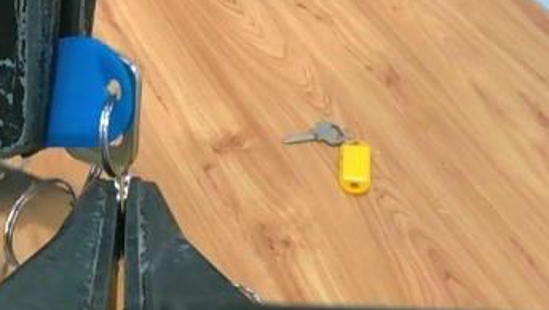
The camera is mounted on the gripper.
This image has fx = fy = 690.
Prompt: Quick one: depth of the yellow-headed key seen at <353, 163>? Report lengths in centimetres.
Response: 53 cm, roughly.

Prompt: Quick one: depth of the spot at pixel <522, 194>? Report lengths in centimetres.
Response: 57 cm, roughly.

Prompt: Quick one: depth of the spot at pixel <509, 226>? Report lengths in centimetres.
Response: 54 cm, roughly.

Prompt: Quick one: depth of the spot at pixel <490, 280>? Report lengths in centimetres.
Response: 50 cm, roughly.

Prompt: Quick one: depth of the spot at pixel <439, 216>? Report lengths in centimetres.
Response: 53 cm, roughly.

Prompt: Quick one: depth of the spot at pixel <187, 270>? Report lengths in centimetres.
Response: 9 cm, roughly.

